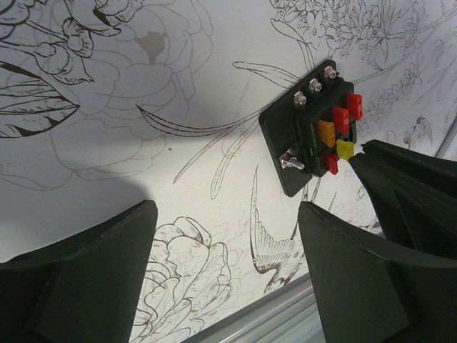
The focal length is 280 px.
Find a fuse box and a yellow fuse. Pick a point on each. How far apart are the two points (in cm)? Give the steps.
Fuse box: at (308, 126), depth ~ 18.0 cm
Yellow fuse: at (345, 148), depth ~ 19.9 cm
Gap across the image ~ 3.4 cm
Depth gap = 19.9 - 18.0 = 1.9 cm
Total distance = sqrt(gap across the image**2 + depth gap**2) = sqrt(3.4**2 + 1.9**2) = 3.9 cm
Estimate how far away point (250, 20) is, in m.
0.144
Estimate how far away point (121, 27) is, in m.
0.111
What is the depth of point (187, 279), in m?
0.203
